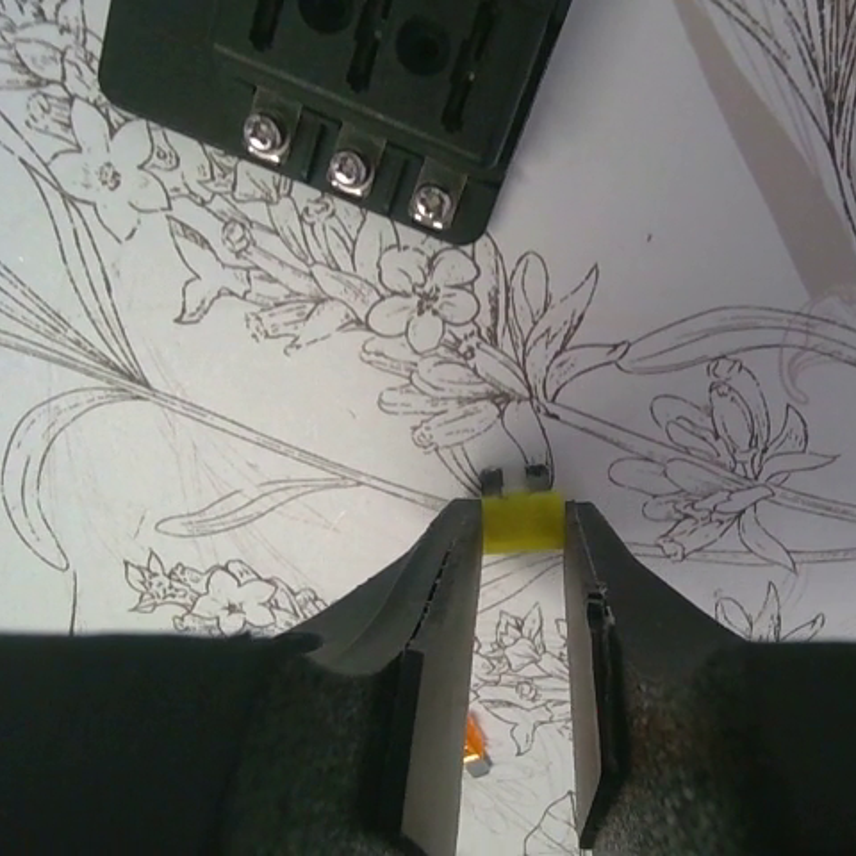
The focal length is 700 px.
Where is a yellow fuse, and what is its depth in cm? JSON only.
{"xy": [525, 518], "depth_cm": 14.9}
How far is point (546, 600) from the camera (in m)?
0.16
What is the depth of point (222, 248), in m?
0.13
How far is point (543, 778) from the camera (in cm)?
18.0
